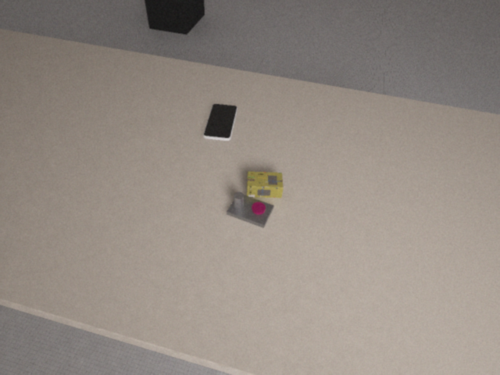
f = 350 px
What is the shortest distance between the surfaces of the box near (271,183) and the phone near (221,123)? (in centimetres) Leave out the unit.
15.1
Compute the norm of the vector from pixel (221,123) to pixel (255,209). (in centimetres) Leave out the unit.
31.1
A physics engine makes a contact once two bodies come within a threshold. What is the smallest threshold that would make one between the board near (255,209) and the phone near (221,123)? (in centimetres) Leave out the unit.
18.8
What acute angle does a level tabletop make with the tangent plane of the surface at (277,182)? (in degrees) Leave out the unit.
0
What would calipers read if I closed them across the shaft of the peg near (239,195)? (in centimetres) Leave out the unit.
2.0
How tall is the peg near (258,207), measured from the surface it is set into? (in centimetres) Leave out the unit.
0.6
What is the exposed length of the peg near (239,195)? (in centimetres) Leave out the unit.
3.1
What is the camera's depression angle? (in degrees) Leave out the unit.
47
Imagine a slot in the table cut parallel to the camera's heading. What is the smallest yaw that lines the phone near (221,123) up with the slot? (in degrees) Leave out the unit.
4
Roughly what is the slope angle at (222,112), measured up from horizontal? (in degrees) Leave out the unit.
0
